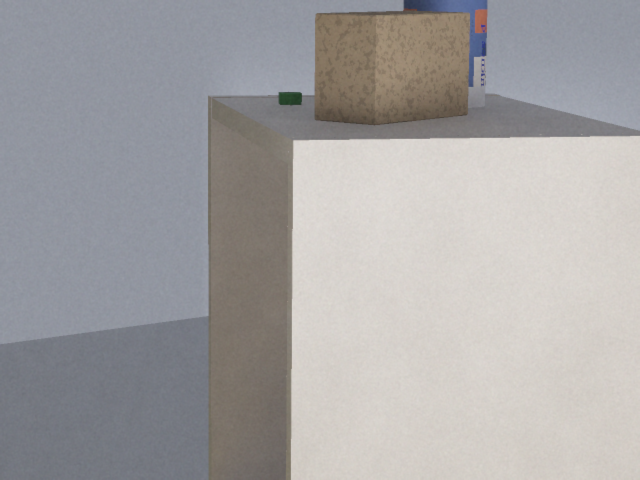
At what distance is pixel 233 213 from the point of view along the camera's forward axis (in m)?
1.34

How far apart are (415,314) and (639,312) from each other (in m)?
0.14

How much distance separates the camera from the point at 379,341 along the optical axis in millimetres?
1041

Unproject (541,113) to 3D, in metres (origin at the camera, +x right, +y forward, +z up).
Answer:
(0.155, 1.213, 0.089)

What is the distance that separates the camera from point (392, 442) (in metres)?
1.05

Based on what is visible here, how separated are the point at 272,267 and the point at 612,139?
37.8 cm

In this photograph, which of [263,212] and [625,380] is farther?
[263,212]

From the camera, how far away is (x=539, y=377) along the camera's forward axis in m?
1.07

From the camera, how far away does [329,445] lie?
3.428ft

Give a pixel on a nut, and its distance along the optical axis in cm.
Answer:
[290,98], 125.9 cm

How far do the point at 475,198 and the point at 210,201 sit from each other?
1.138ft

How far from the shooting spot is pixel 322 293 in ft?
3.38

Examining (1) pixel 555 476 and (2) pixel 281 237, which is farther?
(2) pixel 281 237

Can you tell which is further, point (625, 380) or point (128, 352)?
point (128, 352)

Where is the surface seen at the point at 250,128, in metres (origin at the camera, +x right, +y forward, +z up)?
(-0.046, 1.155, 0.074)

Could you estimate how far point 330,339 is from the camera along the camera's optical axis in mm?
1034

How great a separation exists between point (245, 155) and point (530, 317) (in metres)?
0.35

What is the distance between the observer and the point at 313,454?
1.04m
